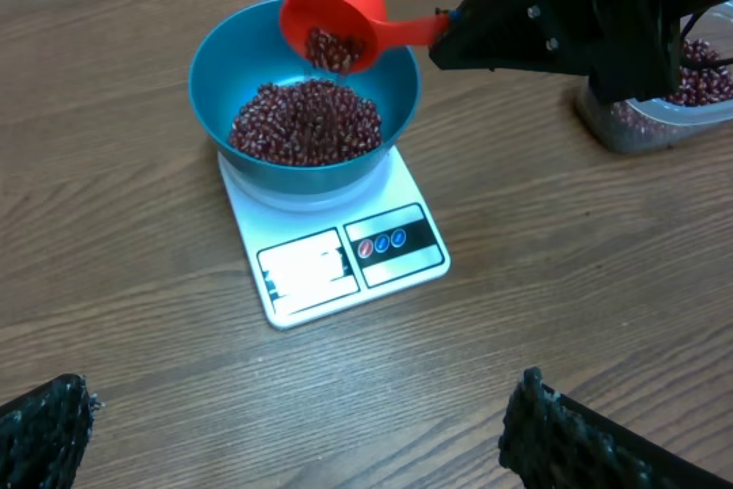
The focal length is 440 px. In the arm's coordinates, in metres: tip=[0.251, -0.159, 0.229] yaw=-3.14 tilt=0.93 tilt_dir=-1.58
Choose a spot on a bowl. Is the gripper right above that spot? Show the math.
Bowl: at (245, 59)
Going straight down, the gripper lands at: (296, 448)
Gap right in the picture ≈ -0.050 m
Gap up in the picture ≈ 0.292 m
Picture right, in the arm's axes = (cos(yaw), sin(yaw)) = (cos(-3.14), sin(-3.14)) = (-1.000, -0.002)
Picture up, in the arm's axes = (-sin(yaw), cos(yaw)) = (0.002, -1.000)
Move = gap right × picture right + gap up × picture up = -0.050 × (-1.000, -0.002) + 0.292 × (0.002, -1.000) = (0.051, -0.292) m
Goal = tip + move = (0.251, -0.159) + (0.051, -0.292) = (0.302, -0.451) m
Distance to move = √(0.051² + (-0.292)²) = 0.296 m
Lined up (within 0.02 m)? 0.296 ≥ 0.02, so no
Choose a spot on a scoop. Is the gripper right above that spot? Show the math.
Scoop: at (360, 21)
Going straight down, the gripper lands at: (296, 448)
Gap right in the picture ≈ 0.031 m
Gap up in the picture ≈ 0.214 m
Picture right, in the arm's axes = (cos(yaw), sin(yaw)) = (cos(-3.14), sin(-3.14)) = (-1.000, -0.002)
Picture up, in the arm's axes = (-sin(yaw), cos(yaw)) = (0.002, -1.000)
Move = gap right × picture right + gap up × picture up = 0.031 × (-1.000, -0.002) + 0.214 × (0.002, -1.000) = (-0.031, -0.214) m
Goal = tip + move = (0.251, -0.159) + (-0.031, -0.214) = (0.220, -0.373) m
Distance to move = √((-0.031)² + (-0.214)²) = 0.216 m
Lined up (within 0.02 m)? 0.216 ≥ 0.02, so no
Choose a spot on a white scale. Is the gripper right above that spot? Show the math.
White scale: at (345, 245)
Going straight down, the gripper lands at: (296, 448)
Gap right in the picture ≈ 0.036 m
Gap up in the picture ≈ 0.147 m
Picture right, in the arm's axes = (cos(yaw), sin(yaw)) = (cos(-3.14), sin(-3.14)) = (-1.000, -0.002)
Picture up, in the arm's axes = (-sin(yaw), cos(yaw)) = (0.002, -1.000)
Move = gap right × picture right + gap up × picture up = 0.036 × (-1.000, -0.002) + 0.147 × (0.002, -1.000) = (-0.036, -0.147) m
Goal = tip + move = (0.251, -0.159) + (-0.036, -0.147) = (0.215, -0.306) m
Distance to move = √((-0.036)² + (-0.147)²) = 0.151 m
Lined up (within 0.02 m)? 0.151 ≥ 0.02, so no
